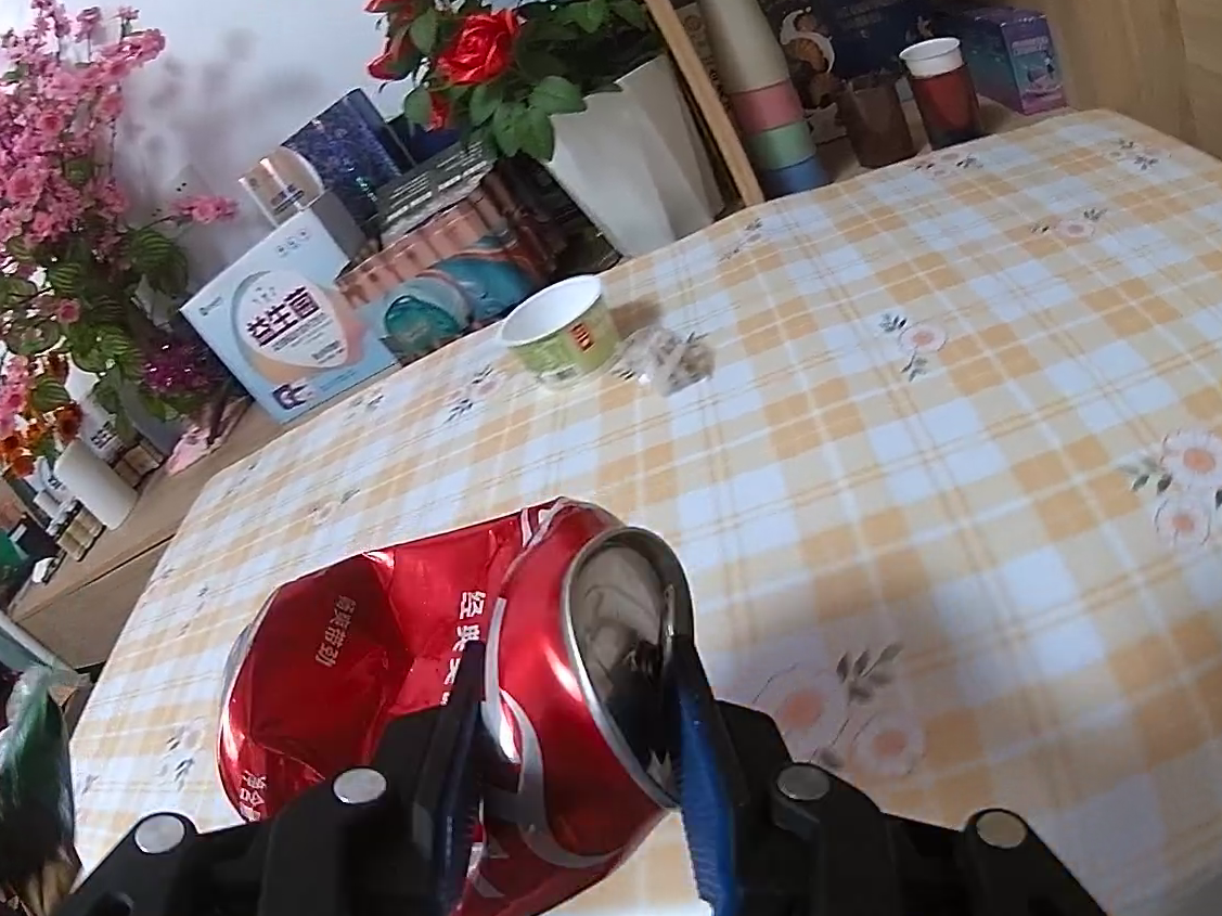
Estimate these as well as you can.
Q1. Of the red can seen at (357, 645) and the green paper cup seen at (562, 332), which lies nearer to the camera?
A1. The red can.

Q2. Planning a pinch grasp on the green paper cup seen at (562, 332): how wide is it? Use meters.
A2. 0.075 m.

